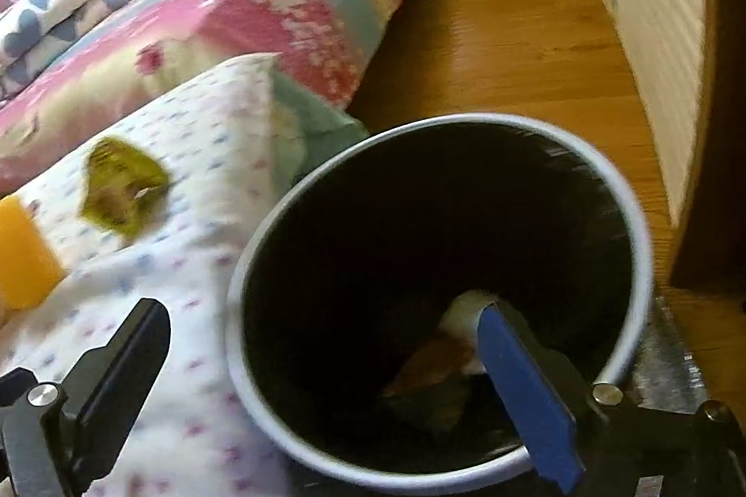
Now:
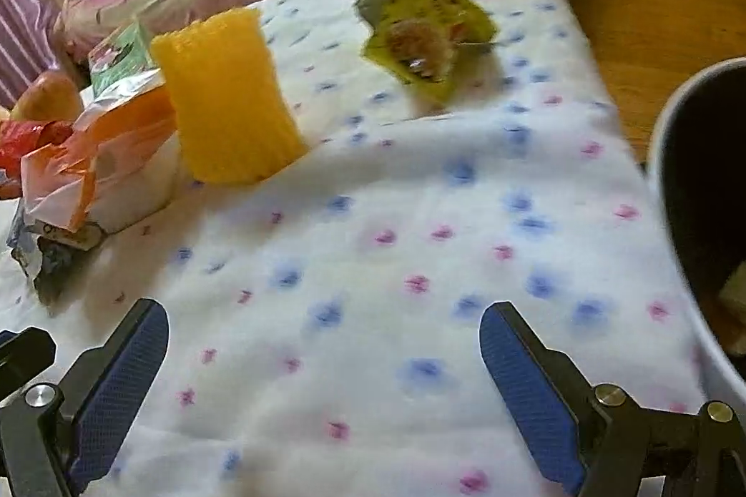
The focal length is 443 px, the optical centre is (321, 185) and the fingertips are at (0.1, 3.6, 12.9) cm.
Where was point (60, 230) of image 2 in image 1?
out of view
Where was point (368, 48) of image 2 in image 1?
[85, 209]
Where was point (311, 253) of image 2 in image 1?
[59, 345]
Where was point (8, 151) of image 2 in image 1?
out of view
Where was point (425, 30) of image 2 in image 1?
[110, 193]
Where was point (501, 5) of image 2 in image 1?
[192, 145]
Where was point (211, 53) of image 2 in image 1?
out of view
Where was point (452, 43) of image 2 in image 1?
[129, 196]
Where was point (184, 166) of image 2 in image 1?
[6, 298]
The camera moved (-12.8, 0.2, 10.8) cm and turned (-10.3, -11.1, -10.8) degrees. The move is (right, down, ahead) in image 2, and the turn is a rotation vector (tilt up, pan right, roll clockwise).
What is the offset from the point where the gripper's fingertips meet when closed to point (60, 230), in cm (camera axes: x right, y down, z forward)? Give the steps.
In image 1: out of view, so can't triangulate
Estimated depth: about 22.1 cm
Right of the camera: about -14.9 cm
Down from the camera: about 2.6 cm
From the fingertips = (right, down, depth) - fingertips = (-14.9, 2.6, 22.1) - (0.1, 3.6, 12.9) = (-15.0, -1.0, 9.2) cm
Is that point where the fingertips would close? no
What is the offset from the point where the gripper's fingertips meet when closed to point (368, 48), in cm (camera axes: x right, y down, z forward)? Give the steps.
In image 1: (85, 209)
Lens distortion: too large to triangulate
Estimated depth: about 19.7 cm
Right of the camera: about 2.2 cm
Down from the camera: about -6.4 cm
From the fingertips = (right, down, depth) - fingertips = (2.2, -6.4, 19.7) - (0.1, 3.6, 12.9) = (2.1, -10.0, 6.8) cm
Is that point where the fingertips would close? no
